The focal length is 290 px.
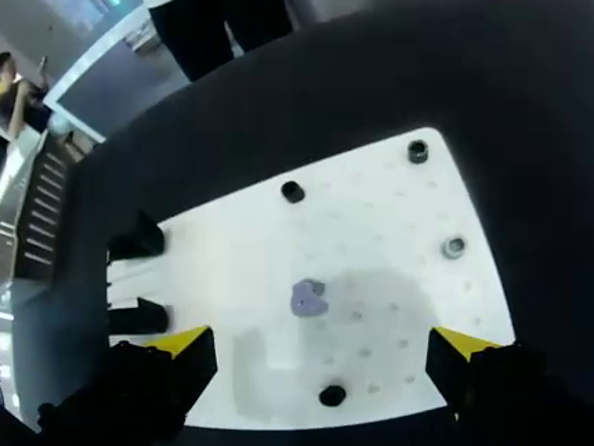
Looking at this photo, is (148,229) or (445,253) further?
(148,229)

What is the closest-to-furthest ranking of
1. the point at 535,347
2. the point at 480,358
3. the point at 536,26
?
1. the point at 480,358
2. the point at 535,347
3. the point at 536,26

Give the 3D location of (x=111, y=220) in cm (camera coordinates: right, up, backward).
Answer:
(-20.0, 0.4, -26.9)

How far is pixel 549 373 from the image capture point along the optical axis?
0.312 feet

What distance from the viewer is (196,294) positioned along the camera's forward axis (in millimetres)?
188

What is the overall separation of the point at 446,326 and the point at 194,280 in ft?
0.527

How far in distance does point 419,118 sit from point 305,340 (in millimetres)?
158

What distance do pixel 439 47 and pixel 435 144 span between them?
0.108m

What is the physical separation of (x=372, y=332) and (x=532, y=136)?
0.163 meters

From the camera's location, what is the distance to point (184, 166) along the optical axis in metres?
0.245

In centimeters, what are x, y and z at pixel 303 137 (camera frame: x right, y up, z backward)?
(0.4, 6.2, -20.5)

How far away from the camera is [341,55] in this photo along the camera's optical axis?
0.738 ft

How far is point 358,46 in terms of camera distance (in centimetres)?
22.3

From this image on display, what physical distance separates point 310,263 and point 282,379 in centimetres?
6.9

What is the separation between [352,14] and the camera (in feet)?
0.811

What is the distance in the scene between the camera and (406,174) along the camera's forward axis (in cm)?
16.1

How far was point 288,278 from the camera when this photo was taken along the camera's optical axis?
166 millimetres

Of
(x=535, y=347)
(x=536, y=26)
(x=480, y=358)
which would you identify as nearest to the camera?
(x=480, y=358)

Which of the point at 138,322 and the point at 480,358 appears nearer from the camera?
the point at 480,358

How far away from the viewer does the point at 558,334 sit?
100 millimetres

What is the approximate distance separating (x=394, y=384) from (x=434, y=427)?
0.036 meters

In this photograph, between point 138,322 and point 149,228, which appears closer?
point 138,322

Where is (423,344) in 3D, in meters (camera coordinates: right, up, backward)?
(0.061, -0.060, -0.126)
